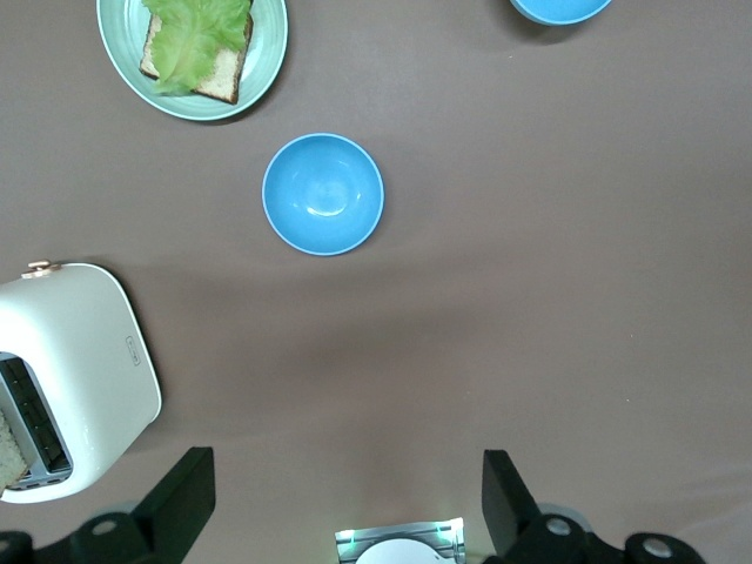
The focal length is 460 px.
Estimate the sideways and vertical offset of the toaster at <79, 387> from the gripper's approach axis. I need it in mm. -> 298 millimeters left, then 66 millimeters down
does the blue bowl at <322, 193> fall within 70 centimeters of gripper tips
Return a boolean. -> True
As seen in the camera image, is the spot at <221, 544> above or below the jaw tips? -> Below
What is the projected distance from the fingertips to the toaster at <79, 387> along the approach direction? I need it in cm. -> 29.3 centimeters
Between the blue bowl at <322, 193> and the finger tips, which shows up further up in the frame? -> The blue bowl at <322, 193>
